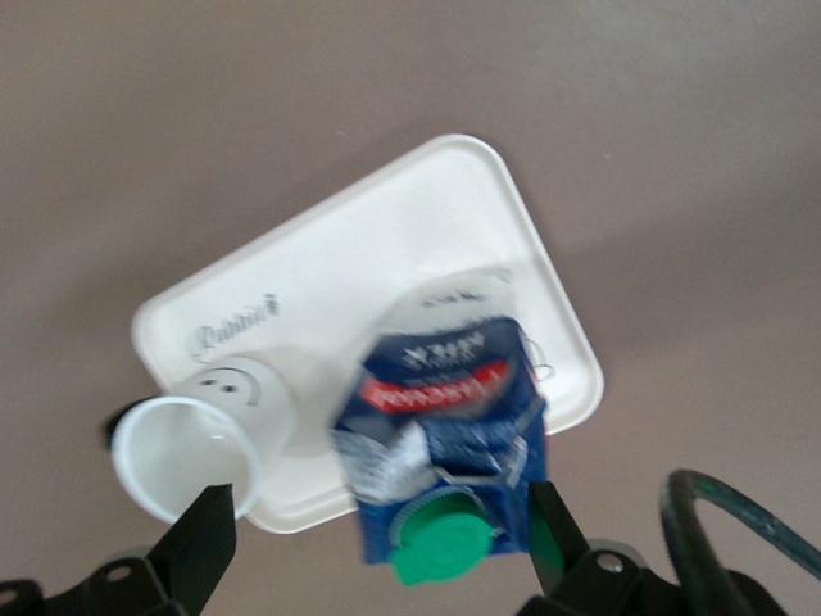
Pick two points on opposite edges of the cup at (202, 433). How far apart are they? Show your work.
Actual span ≈ 8.4 cm
Edge pixels: (177, 386), (246, 512)
Apparent span = √((246 − 177)² + (512 − 386)²) = 144 px
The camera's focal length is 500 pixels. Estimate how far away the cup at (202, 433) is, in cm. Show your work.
Depth = focal length × actual span / apparent span = 500 × 8.4 / 144 = 29.2 cm
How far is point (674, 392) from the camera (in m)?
0.352
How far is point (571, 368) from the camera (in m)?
0.349
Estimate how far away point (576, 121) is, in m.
0.310
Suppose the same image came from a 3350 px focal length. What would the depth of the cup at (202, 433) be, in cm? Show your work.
Depth = focal length × actual span / apparent span = 3350 × 8.4 / 144 = 195.4 cm
